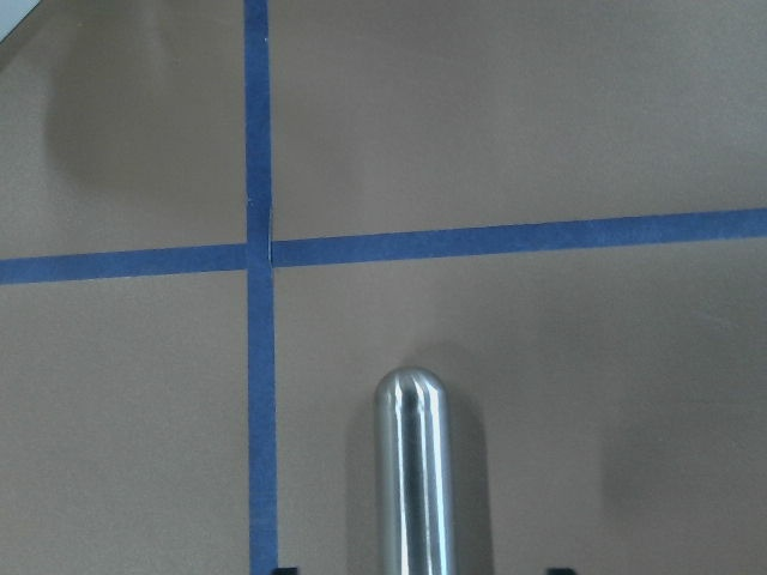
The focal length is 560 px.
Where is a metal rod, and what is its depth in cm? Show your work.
Location: (411, 400)
Edges: (378, 473), (450, 470)
Size in pixels = √((450 − 378)² + (473 − 470)²) = 72 px
Physical size ≈ 2.4 cm
Distance from the camera = focal length × physical size ÷ size in pixels = 560 × 2.4 ÷ 72 = 18.7 cm
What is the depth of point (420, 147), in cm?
20.1
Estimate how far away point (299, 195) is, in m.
0.204
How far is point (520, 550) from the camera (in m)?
0.179
